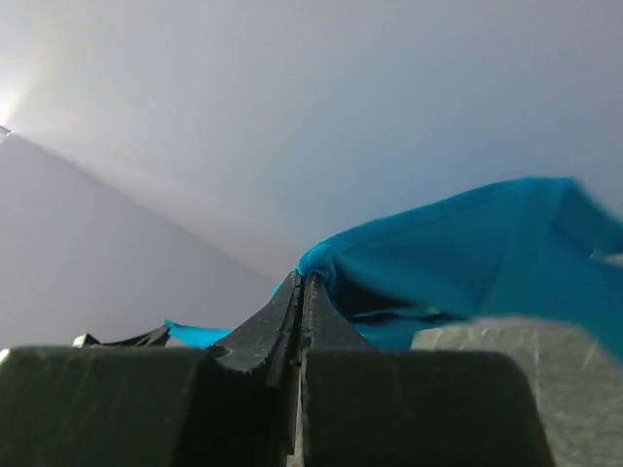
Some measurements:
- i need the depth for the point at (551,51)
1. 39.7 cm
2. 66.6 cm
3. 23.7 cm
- 3
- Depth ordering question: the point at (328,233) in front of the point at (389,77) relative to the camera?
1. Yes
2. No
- 2
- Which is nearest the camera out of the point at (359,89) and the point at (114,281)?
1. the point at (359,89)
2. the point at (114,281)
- 1
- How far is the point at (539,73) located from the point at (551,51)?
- 1.7 cm.
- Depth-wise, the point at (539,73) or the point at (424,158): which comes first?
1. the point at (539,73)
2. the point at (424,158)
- 1
